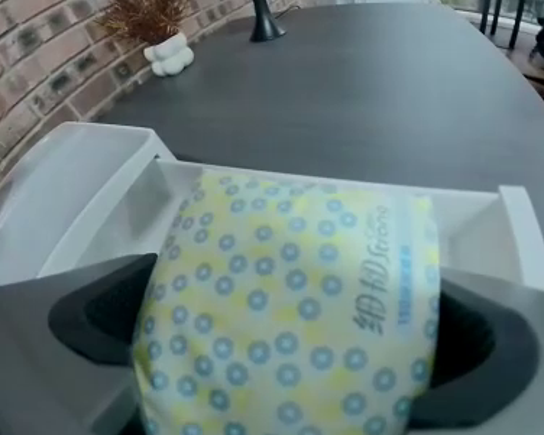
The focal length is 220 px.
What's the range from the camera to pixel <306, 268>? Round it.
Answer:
Around 7 centimetres.
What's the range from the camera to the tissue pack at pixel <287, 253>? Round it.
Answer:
Around 7 centimetres.
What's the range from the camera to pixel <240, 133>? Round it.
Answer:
Around 25 centimetres.
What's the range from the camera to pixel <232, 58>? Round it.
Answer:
Around 39 centimetres.
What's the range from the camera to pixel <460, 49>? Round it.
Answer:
Around 23 centimetres.
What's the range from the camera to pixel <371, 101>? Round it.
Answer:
Around 22 centimetres.
